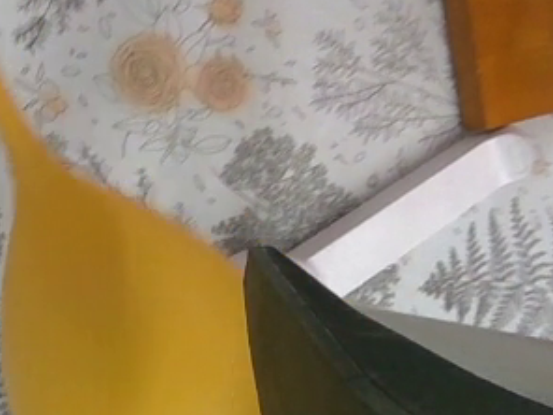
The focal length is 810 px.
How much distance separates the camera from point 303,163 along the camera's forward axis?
1.432 ft

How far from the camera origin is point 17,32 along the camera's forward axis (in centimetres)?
34.9

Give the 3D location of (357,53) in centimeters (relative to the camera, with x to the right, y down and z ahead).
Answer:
(4.3, -8.5, 45.3)

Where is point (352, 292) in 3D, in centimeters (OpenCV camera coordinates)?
(3.9, 4.6, 45.8)

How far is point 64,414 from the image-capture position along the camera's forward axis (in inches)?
7.29

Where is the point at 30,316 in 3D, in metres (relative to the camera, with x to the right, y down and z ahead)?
(-0.059, 0.026, 0.188)

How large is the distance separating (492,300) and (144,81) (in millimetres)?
258

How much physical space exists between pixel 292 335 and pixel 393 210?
1.100 feet

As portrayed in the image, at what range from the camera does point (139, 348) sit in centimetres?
18.2

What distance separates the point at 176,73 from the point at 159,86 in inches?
0.45

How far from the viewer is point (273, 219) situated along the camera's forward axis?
16.86 inches

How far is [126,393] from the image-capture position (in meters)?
0.182

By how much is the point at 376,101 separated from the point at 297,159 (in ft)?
0.201

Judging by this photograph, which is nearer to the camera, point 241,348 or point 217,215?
point 241,348

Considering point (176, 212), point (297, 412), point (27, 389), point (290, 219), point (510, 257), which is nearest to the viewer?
point (297, 412)

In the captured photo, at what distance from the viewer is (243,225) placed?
16.47 inches

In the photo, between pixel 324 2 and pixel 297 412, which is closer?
pixel 297 412

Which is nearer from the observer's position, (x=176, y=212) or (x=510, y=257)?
(x=176, y=212)

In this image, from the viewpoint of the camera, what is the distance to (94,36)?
369 millimetres

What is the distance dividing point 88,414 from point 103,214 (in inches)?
1.84

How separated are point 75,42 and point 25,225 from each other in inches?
7.60

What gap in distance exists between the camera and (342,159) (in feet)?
1.478

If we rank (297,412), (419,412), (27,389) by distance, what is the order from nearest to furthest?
(419,412)
(297,412)
(27,389)
